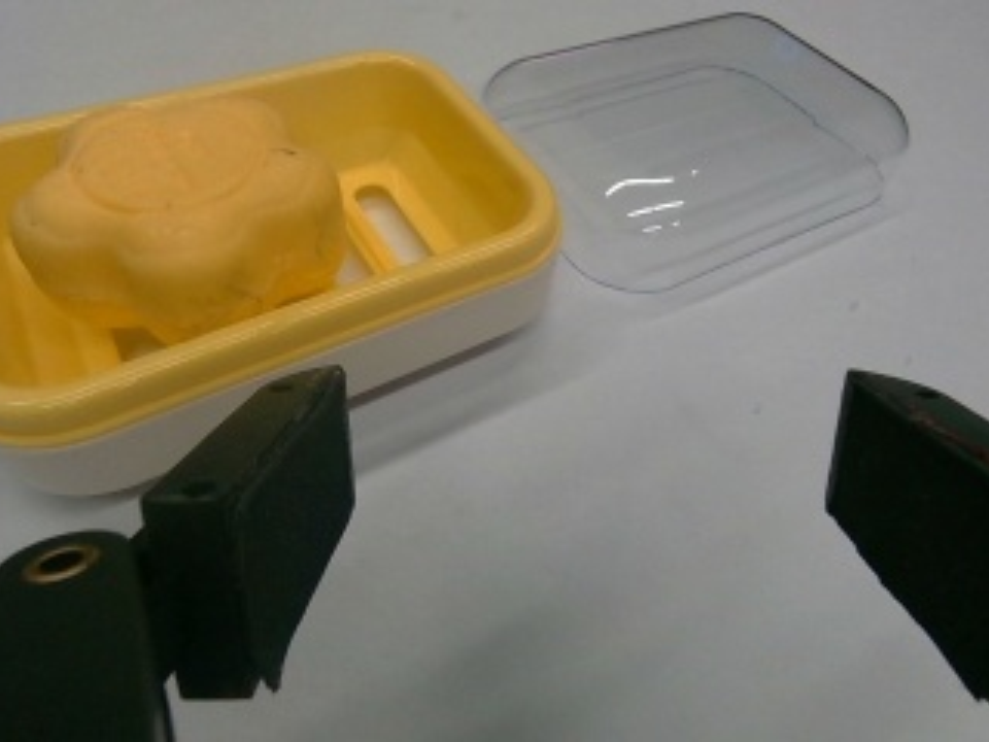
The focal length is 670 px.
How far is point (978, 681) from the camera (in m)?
0.070
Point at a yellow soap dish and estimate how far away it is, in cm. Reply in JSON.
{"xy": [520, 245], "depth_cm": 14.9}
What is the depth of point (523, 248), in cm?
15.0
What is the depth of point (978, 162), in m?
0.251
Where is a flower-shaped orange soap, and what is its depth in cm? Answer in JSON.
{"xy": [177, 211], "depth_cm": 13.0}
